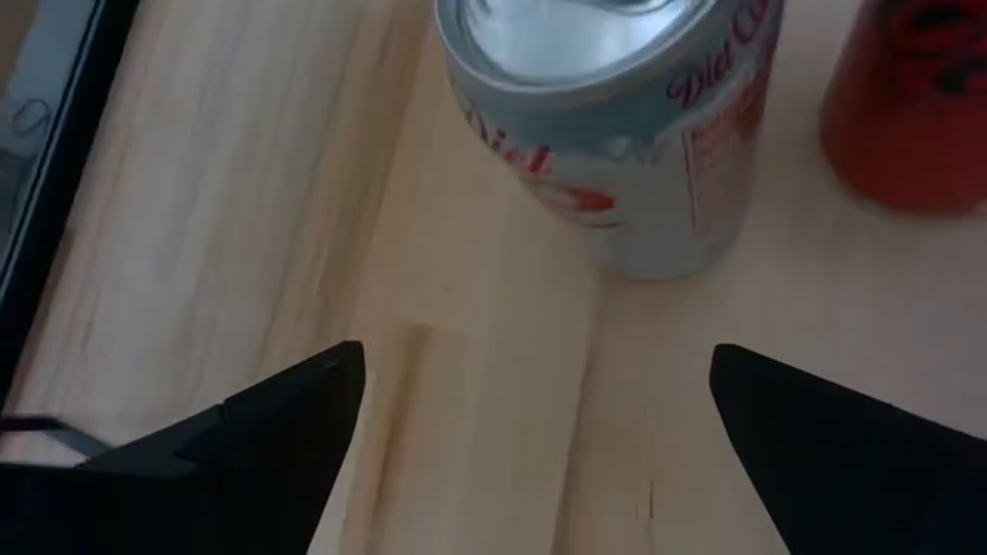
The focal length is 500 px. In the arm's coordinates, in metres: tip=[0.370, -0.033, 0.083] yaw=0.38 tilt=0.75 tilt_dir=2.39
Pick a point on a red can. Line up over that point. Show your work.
Red can: pixel (906, 99)
Spot straight below the gripper: (611, 401)
Offset right in the image ≈ 0.085 m
Offset up in the image ≈ 0.061 m
Image right, in the arm's axes = (cos(yaw), sin(yaw)) = (cos(0.38), sin(0.38)) = (0.929, 0.371)
Image up, in the arm's axes = (-sin(yaw), cos(yaw)) = (-0.371, 0.929)
Move = offset right * image right + offset up * image up = 0.085 * (0.929, 0.371) + 0.061 * (-0.371, 0.929) = (0.056, 0.088) m
Goal = tip + move = (0.370, -0.033) + (0.056, 0.088) = (0.426, 0.055) m
Length of the move = sqrt(0.056^2 + 0.088^2) = 0.104 m
Lined up to begin with (within 0.02 m)? 0.104 >= 0.02, so no
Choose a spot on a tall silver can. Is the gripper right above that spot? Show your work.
Tall silver can: pixel (611, 87)
Spot straight below the gripper: (611, 401)
Offset right in the image ≈ 0.023 m
Offset up in the image ≈ 0.039 m
Image right, in the arm's axes = (cos(yaw), sin(yaw)) = (cos(0.38), sin(0.38)) = (0.929, 0.371)
Image up, in the arm's axes = (-sin(yaw), cos(yaw)) = (-0.371, 0.929)
Move = offset right * image right + offset up * image up = 0.023 * (0.929, 0.371) + 0.039 * (-0.371, 0.929) = (0.007, 0.045) m
Goal = tip + move = (0.370, -0.033) + (0.007, 0.045) = (0.377, 0.012) m
Length of the move = sqrt(0.007^2 + 0.045^2) = 0.046 m
Lined up (within 0.02 m)? 0.046 >= 0.02, so no
